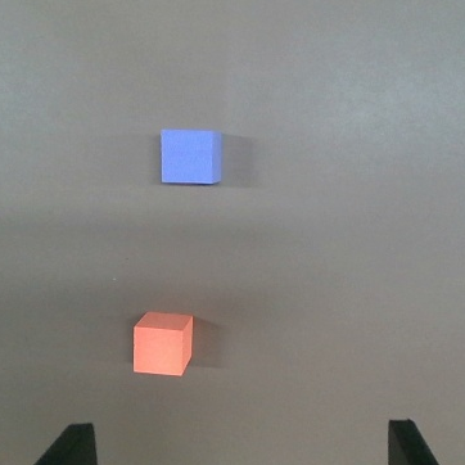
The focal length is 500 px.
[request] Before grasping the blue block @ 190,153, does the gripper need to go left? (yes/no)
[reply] yes
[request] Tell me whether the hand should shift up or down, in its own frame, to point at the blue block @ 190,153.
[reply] up
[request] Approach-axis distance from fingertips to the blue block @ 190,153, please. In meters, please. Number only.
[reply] 0.41
